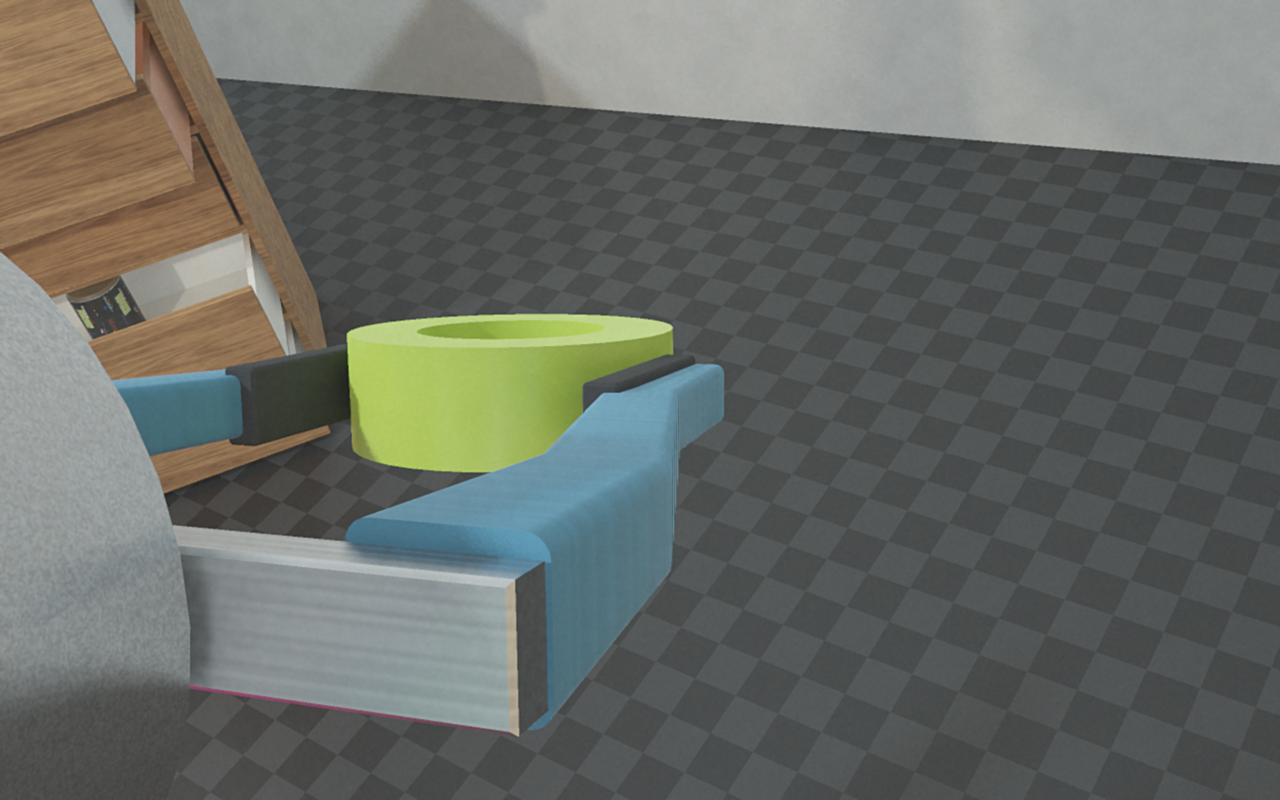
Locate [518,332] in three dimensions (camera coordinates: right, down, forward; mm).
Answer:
(-22, -12, 241)

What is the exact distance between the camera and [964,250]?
186.8 cm

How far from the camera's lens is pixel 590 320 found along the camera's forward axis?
0.239 metres

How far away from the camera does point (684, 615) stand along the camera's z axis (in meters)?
1.488

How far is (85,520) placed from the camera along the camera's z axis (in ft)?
0.301

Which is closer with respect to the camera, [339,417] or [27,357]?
[27,357]

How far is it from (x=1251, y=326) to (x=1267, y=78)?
38.5cm

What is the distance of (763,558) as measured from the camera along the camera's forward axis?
1.525 meters

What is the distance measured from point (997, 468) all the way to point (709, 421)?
4.629ft

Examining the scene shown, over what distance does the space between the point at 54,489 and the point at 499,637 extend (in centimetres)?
3.2

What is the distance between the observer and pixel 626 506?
11.5 centimetres

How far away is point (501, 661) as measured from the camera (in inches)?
3.64

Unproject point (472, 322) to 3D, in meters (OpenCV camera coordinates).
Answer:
(-0.030, -0.014, 0.238)

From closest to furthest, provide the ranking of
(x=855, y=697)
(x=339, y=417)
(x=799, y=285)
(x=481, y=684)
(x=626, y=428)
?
(x=481, y=684) < (x=626, y=428) < (x=339, y=417) < (x=855, y=697) < (x=799, y=285)

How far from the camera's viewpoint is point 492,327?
0.240 metres

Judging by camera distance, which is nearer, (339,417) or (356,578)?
(356,578)

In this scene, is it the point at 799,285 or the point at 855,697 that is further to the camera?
the point at 799,285

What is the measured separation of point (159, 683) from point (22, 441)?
2.1 centimetres

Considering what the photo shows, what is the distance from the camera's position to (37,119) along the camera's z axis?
4.424 ft

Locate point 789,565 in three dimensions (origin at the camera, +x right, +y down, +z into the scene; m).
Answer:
(0.170, 0.188, 1.510)

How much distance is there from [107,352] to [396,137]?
975mm

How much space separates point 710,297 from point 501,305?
32.4 centimetres

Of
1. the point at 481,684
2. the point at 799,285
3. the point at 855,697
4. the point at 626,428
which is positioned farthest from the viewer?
the point at 799,285
